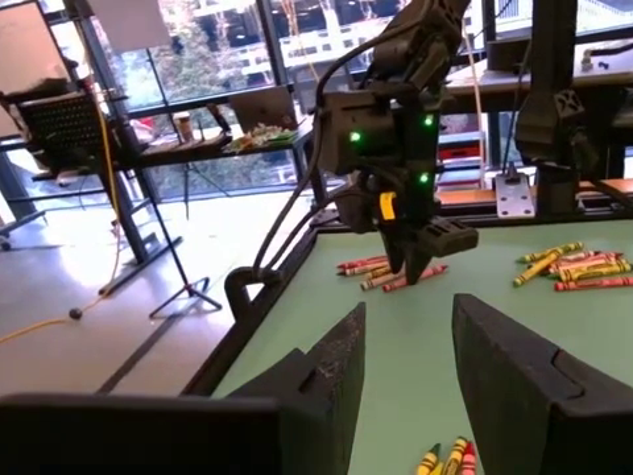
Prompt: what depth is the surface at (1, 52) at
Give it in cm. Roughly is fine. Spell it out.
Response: Three hundred seventeen centimetres.

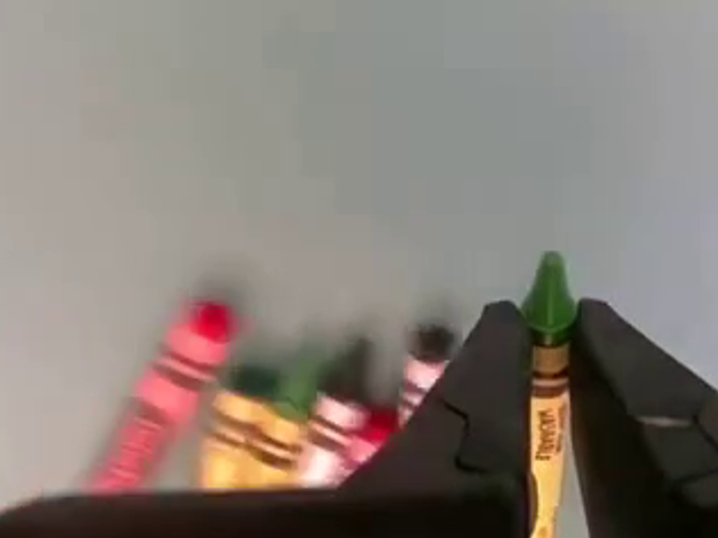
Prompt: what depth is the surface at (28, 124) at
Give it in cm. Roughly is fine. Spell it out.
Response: Twelve centimetres.

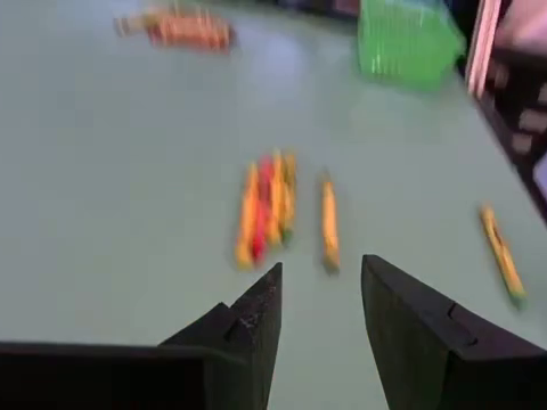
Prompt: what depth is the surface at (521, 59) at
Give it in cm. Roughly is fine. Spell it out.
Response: Fifty-three centimetres.

